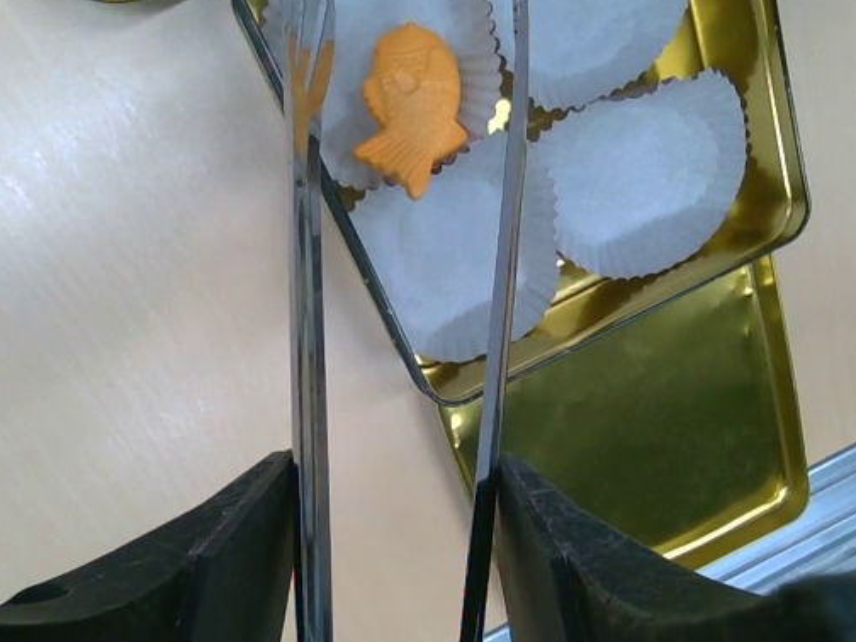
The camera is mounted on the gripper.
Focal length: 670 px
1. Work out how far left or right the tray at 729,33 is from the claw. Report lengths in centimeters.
Right: 12.4 centimetres.
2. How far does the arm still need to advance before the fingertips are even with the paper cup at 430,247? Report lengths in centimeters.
13.5 centimetres.
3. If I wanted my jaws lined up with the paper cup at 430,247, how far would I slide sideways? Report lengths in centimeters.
Right: 1.0 centimetres.
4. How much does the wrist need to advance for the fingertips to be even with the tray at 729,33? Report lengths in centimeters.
18.4 centimetres.
